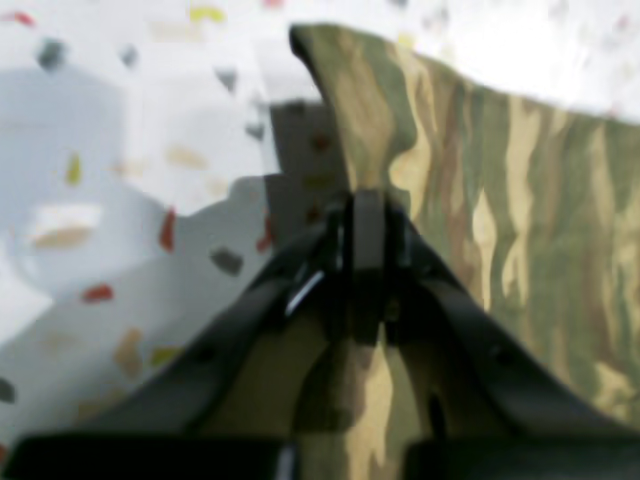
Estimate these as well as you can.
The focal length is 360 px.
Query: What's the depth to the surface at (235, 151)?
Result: Relative to the camera, the surface at (235, 151) sits at a depth of 5.5 inches.
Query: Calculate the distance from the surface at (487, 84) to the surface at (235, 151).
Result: The distance separating the surface at (487, 84) and the surface at (235, 151) is roughly 5.3 inches.
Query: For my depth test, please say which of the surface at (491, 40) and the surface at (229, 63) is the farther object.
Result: Measured from the camera, the farther of the surface at (491, 40) and the surface at (229, 63) is the surface at (491, 40).
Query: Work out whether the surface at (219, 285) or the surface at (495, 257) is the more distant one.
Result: Between the surface at (219, 285) and the surface at (495, 257), the more distant from the lens is the surface at (495, 257).
